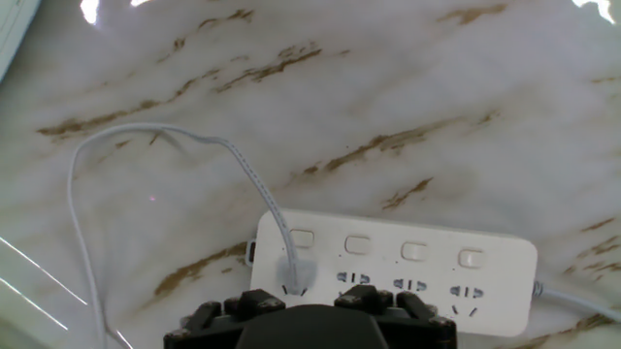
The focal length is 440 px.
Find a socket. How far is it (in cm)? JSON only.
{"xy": [467, 269], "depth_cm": 32.6}
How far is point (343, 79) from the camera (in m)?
0.346
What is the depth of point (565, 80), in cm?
34.9
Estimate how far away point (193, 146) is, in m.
0.347
